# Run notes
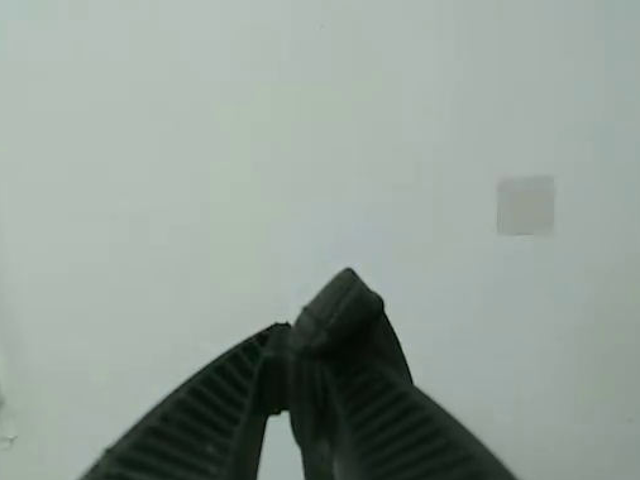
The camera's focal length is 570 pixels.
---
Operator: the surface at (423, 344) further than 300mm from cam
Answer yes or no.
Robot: Yes.
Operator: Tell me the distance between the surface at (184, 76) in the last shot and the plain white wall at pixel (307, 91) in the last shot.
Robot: 114mm.
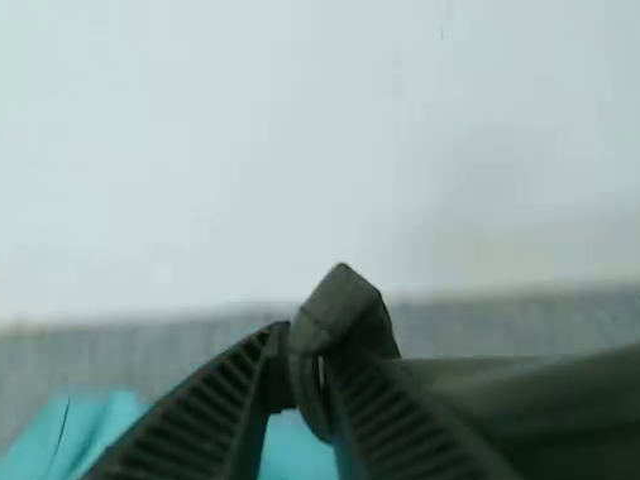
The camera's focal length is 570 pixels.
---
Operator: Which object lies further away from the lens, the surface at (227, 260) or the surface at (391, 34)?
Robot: The surface at (227, 260).
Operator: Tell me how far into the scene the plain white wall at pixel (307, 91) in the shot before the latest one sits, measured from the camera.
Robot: 533mm.
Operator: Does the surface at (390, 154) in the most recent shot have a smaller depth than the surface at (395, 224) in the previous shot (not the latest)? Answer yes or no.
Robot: Yes.
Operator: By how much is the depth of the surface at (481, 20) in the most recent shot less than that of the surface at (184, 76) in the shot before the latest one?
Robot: 224mm.
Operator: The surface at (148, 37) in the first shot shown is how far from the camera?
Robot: 521mm.
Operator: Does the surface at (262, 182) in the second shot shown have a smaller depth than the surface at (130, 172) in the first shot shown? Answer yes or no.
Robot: Yes.
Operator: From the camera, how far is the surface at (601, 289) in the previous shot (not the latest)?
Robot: 572mm.
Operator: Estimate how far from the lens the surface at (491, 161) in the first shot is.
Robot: 547mm.
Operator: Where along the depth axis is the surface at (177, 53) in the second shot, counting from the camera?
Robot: 317mm.
